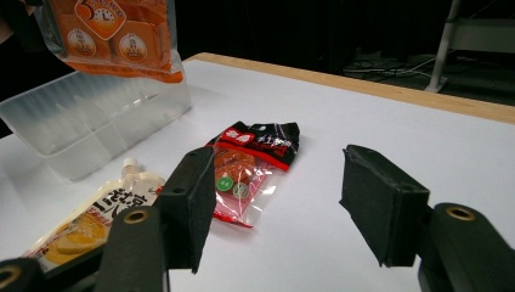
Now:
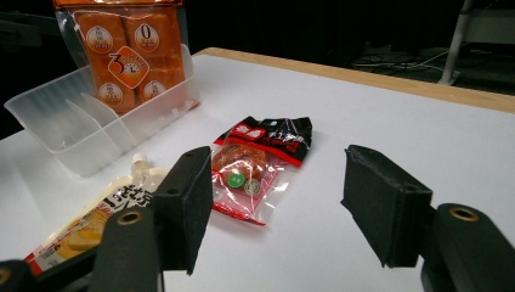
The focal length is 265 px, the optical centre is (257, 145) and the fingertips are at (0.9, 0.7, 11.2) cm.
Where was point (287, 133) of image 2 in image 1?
[275, 138]
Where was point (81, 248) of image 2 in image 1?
[71, 252]
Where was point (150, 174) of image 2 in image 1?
[140, 178]
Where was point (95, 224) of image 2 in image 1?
[84, 228]
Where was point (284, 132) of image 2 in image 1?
[273, 136]
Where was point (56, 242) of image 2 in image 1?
[44, 246]
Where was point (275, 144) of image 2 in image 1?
[263, 148]
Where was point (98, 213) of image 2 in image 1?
[88, 217]
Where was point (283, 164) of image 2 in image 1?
[271, 168]
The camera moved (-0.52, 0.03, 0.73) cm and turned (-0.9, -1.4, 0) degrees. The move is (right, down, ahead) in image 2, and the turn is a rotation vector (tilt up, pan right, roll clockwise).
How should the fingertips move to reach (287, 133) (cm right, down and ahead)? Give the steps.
Match in image 1: (275, 138)
Lens distortion: small
With the camera's turn undone = (275, 138) rotated by (0.9, 1.4, 0) degrees = (282, 134)
Parallax in x = 282 - 287 = -5 px, too small to triangulate
Depth by eye: about 31.6 cm
Right of the camera = (x - centre x) * depth / focal length = (287 - 257) * 31.6 / 265 = 3.6 cm
Down from the camera = (y - centre y) * depth / focal length = (133 - 145) * 31.6 / 265 = -1.4 cm
From the fingertips = (right, down, depth) - fingertips = (3.6, -1.4, 31.6) - (0.9, 0.7, 11.2) = (2.7, -2.1, 20.4) cm
Between the fingers? no
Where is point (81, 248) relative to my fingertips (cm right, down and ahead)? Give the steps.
Match in image 1: (71, 252)
Lens distortion: small
With the camera's turn undone = (71, 252) rotated by (0.9, 1.4, 0) degrees = (82, 245)
Parallax in y = 245 - 248 = -3 px, too small to triangulate
Depth by eye: about 23.4 cm
Right of the camera: about -15.7 cm
Down from the camera: about 9.2 cm
From the fingertips = (right, down, depth) - fingertips = (-15.7, 9.2, 23.4) - (0.9, 0.7, 11.2) = (-16.6, 8.5, 12.2) cm
Between the fingers? no
